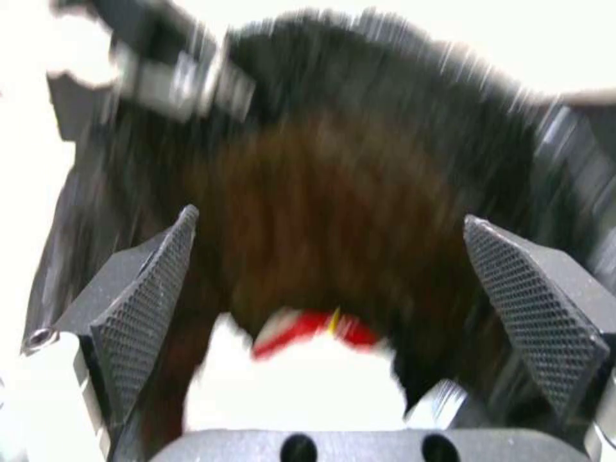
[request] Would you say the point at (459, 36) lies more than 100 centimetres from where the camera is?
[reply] no
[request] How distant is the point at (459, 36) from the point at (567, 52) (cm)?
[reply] 13.4
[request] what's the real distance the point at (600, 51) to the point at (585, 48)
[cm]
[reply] 1.7
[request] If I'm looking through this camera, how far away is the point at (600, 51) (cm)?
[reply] 38.3
